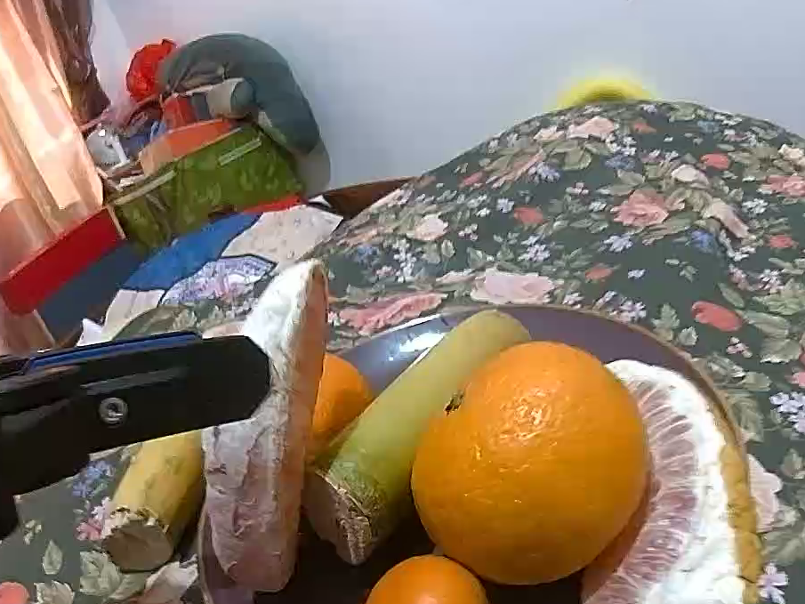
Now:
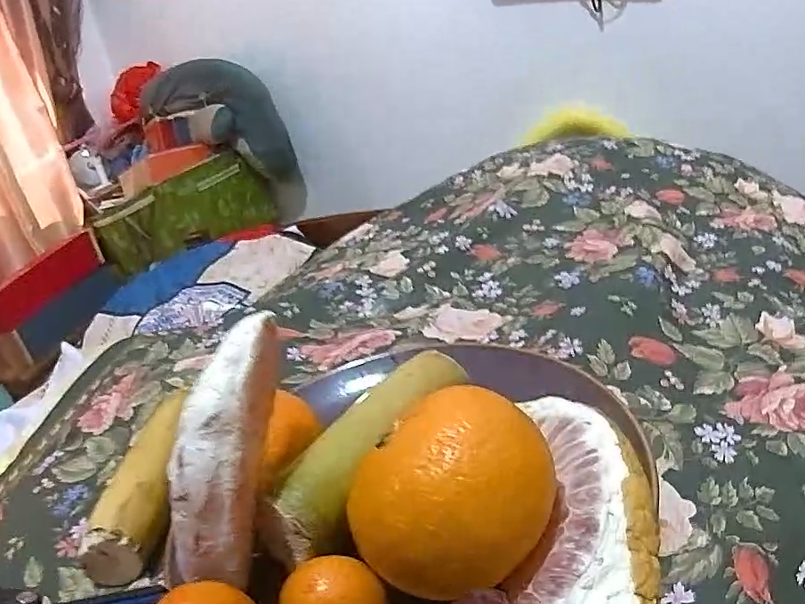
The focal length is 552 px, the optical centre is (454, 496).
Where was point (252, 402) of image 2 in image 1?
[300, 359]
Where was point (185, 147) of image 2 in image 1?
[204, 122]
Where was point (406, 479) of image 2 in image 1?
[489, 446]
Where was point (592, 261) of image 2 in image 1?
[643, 226]
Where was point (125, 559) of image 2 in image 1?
[153, 542]
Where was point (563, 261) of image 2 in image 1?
[612, 226]
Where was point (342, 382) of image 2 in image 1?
[390, 345]
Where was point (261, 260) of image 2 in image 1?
[287, 231]
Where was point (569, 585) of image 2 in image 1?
[666, 568]
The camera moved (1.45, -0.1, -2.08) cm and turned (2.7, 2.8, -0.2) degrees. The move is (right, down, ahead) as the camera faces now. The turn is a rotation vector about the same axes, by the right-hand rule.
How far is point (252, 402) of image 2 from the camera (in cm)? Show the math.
Same point in image 1: (300, 359)
Lens distortion: too large to triangulate
Estimated depth ~ 15.6 cm
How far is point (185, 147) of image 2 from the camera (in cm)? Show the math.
Same point in image 1: (204, 122)
Lens distortion: too large to triangulate
Estimated depth ~ 124.9 cm
